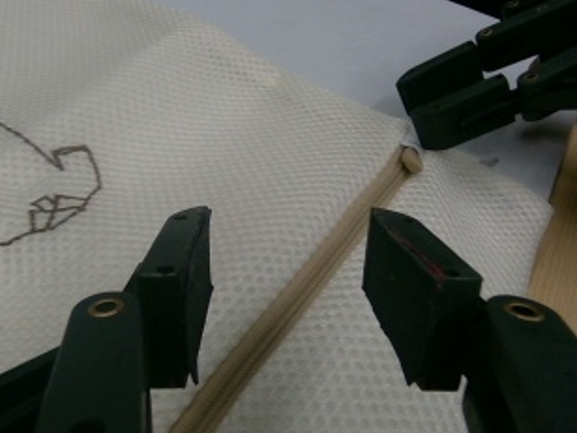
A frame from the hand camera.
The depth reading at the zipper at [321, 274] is 15.9 centimeters.
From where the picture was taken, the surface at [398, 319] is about 8.7 centimeters away.
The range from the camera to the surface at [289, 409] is 12.8 centimeters.
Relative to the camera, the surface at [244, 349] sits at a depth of 13.3 centimeters.
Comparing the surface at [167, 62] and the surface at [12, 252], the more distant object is the surface at [167, 62].
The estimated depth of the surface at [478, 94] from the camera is 18.9 centimeters.
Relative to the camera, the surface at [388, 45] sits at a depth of 29.8 centimeters.
